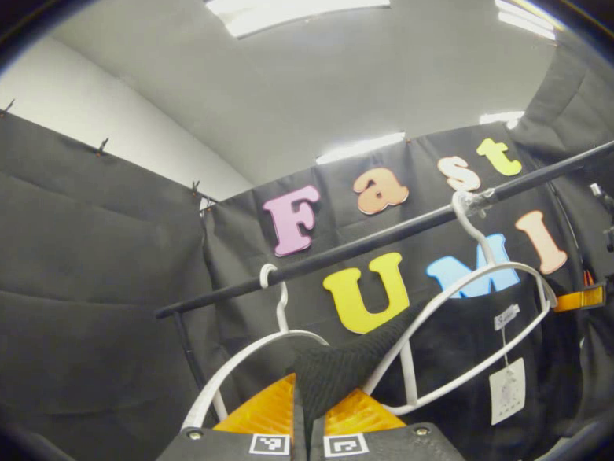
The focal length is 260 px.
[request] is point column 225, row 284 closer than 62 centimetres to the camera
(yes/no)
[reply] no
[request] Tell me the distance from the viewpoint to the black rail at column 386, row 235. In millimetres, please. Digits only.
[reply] 262
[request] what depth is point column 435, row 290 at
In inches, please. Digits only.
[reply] 34.6
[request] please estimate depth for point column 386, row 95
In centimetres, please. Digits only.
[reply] 209.8
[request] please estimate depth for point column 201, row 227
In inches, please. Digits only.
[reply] 50.0
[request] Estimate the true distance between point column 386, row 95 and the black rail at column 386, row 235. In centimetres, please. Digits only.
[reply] 250.4
